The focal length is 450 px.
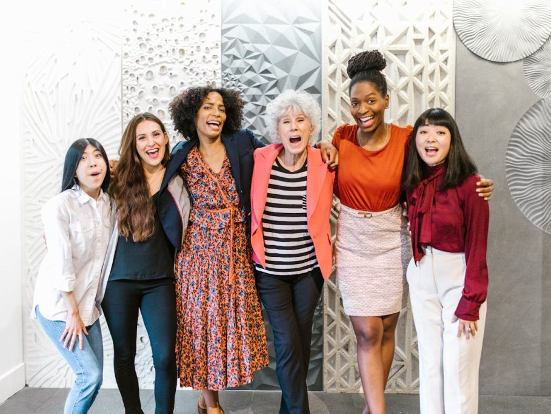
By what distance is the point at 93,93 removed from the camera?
325 cm

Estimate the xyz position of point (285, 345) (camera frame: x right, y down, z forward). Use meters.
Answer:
(0.06, 0.76, 2.49)

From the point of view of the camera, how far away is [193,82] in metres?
3.20

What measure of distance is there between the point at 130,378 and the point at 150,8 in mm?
2441

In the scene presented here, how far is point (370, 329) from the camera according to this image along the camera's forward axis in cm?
252

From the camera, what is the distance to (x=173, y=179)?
8.33 feet

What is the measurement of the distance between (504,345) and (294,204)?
196 centimetres

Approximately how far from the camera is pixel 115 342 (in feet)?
7.99

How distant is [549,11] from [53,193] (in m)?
3.69

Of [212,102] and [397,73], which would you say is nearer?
[212,102]

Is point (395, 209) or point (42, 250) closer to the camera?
point (395, 209)

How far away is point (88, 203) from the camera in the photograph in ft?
7.76

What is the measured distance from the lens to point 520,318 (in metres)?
3.21

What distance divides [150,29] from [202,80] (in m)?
0.51

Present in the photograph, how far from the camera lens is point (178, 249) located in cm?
252

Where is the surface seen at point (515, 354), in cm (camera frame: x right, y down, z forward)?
(170, 104, 323)

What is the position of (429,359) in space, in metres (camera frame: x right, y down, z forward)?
(0.76, 0.75, 2.25)

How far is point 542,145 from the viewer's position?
3144 millimetres

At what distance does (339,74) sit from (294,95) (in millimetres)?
794

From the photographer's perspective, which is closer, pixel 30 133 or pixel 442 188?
pixel 442 188

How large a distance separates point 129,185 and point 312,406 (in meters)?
1.91
